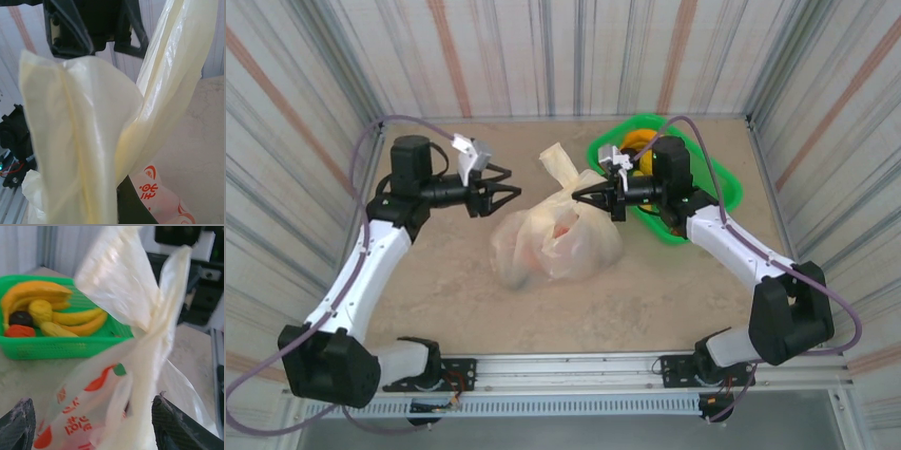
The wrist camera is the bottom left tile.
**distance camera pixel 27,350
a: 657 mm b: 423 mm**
b

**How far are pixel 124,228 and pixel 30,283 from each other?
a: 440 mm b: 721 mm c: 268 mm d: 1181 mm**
a

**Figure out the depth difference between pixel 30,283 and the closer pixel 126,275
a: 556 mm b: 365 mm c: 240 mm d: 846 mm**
b

